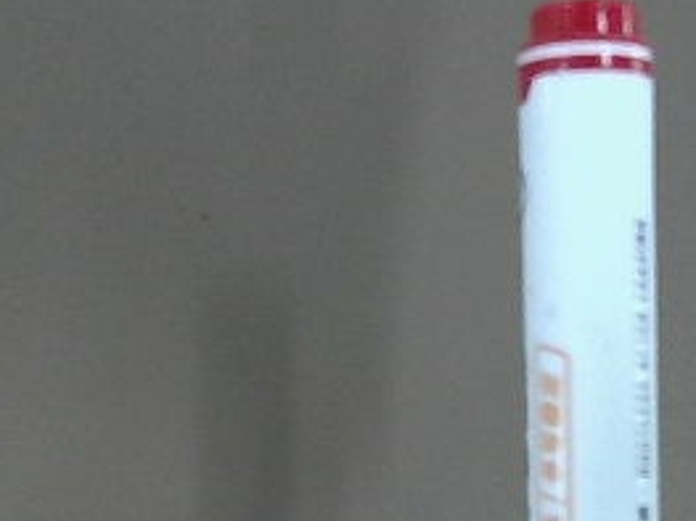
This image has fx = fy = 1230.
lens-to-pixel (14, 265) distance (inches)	9.3
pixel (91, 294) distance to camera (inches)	9.3
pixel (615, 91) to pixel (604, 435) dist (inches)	1.3
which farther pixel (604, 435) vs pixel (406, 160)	pixel (406, 160)
